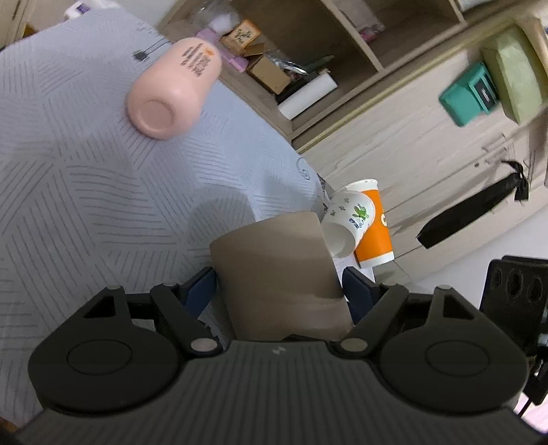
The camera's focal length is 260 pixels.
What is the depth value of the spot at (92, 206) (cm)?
12.2 cm.
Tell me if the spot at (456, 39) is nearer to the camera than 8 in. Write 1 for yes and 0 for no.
0
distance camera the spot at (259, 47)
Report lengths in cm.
67.6 cm.
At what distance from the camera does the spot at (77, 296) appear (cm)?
9.3 cm.
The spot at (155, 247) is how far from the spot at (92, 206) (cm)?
4.8 cm.
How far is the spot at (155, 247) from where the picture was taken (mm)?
147 mm.
